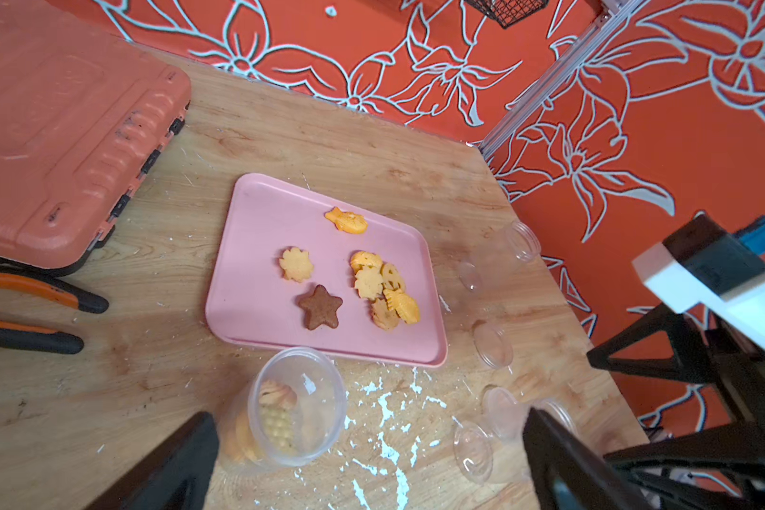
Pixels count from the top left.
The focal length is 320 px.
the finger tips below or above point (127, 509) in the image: Above.
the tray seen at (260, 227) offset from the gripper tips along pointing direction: 30.6 cm.
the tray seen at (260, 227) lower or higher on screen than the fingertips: Higher.
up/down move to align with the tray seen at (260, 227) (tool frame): Down 7.4 cm.
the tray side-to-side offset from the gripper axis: Left 13.4 cm.
